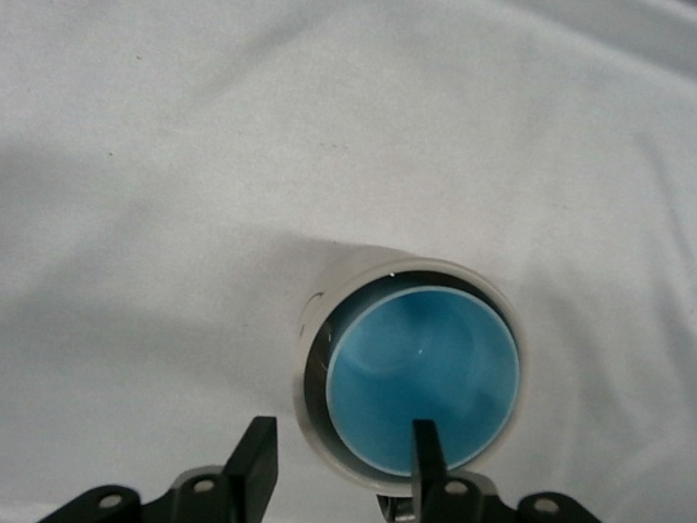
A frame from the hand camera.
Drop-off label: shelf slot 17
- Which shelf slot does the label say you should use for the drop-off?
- The label says to use shelf slot 17.
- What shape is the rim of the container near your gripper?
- Round, like a circle
- Depth to pixel (8,252), please. Use inches. Roughly is fine.
- It's roughly 9 in from the lens.
- whether pixel (675,437) is farther from the viewer than the blue cup at pixel (422,375)
True or false?
- True.
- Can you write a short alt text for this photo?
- A blue-and-white round container sits on pale cloth between two black gripper fingers.
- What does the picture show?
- Looking down from your wrist, it shows a white round container with a blue inner part on a wrinkled, light grey cloth, with your black gripper fingers at the bottom edge.
- Where along the depth axis is the spot at pixel (310,389), counting from the camera? Use inches. Roughly is fine.
- Depth: 7 in.
- please estimate depth for pixel (338,438)
Use inches. Roughly is fine.
- Roughly 7 in.
